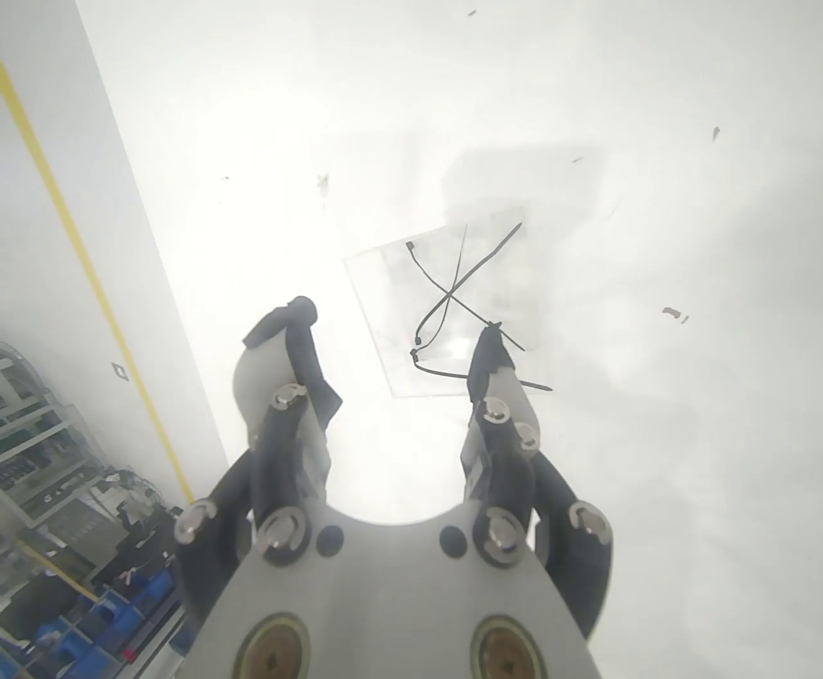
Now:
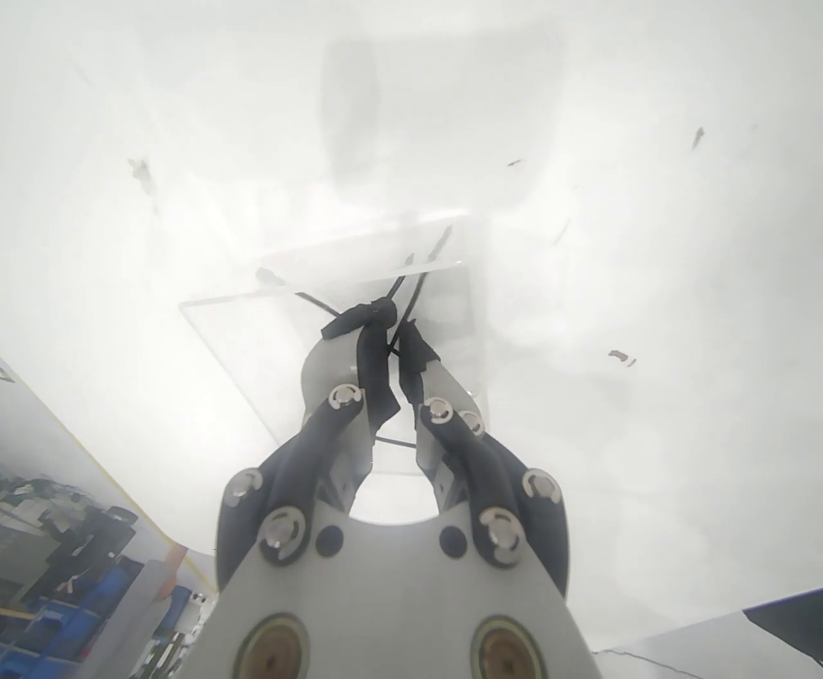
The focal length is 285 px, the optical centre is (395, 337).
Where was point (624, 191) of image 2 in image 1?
[661, 175]
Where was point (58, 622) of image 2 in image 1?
[111, 613]
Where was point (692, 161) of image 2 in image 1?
[712, 150]
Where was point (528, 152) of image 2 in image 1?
[585, 152]
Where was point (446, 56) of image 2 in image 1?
[529, 99]
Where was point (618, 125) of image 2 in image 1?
[651, 130]
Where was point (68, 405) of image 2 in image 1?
[211, 363]
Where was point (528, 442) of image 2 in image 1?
[589, 405]
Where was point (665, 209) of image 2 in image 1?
[695, 186]
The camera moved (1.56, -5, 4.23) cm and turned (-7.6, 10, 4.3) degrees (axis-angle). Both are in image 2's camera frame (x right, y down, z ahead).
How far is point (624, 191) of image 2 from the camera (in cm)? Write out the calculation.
In image 1: (661, 175)
Lens distortion: small
Corrected for the turn = (661, 175) rotated by (7.6, -10, -4.3) degrees = (585, 130)
Disparity in y = 130 - 191 = -61 px
Pixels from centre = 130 - 337 = -207 px
Depth = (focal length × move down - pixels from centre × move ahead) / disparity = (285 × (-5) - (-207) × 4.23) / (-61) = (-1425 - (-875.61)) / (-61) = -549.39 / (-61) = 9.0 cm
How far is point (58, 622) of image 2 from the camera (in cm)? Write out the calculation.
In image 1: (111, 613)
Lens distortion: small
Corrected for the turn = (111, 613) rotated by (7.6, -10, -4.3) degrees = (64, 615)
Disparity in y = 615 - 622 = -7 px, too small to triangulate
Depth ≈ 317.3 cm
